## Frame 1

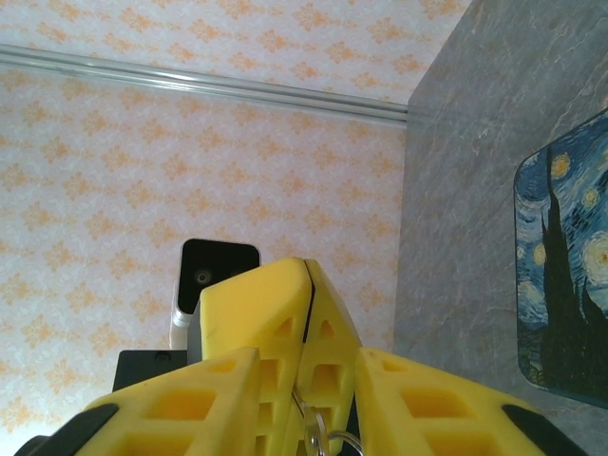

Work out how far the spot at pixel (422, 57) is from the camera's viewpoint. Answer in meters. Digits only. 0.656
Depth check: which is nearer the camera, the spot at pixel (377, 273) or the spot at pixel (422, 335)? spot at pixel (422, 335)
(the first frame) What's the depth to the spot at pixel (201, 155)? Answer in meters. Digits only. 0.780
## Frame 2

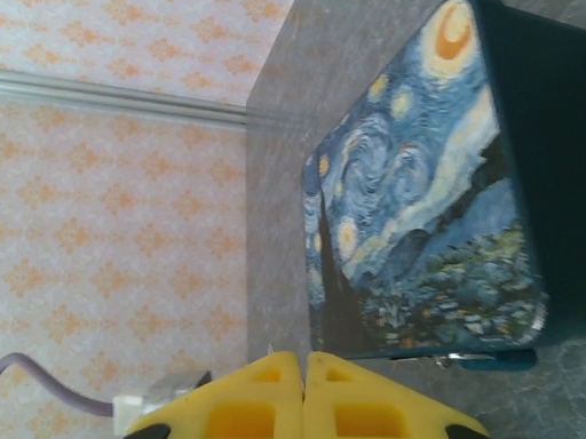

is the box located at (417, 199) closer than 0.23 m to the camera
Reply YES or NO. YES
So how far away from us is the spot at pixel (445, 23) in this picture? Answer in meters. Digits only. 0.165
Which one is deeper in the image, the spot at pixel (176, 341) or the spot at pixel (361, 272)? spot at pixel (176, 341)
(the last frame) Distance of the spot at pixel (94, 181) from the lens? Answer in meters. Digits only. 0.789
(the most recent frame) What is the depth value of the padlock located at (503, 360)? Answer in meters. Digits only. 0.199
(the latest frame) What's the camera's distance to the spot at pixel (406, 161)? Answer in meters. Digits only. 0.186
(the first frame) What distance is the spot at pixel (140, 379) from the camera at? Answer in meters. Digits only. 0.143
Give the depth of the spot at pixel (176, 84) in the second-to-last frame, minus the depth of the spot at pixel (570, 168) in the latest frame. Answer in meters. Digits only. 0.649
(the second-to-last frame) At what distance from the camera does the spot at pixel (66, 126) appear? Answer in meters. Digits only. 0.771
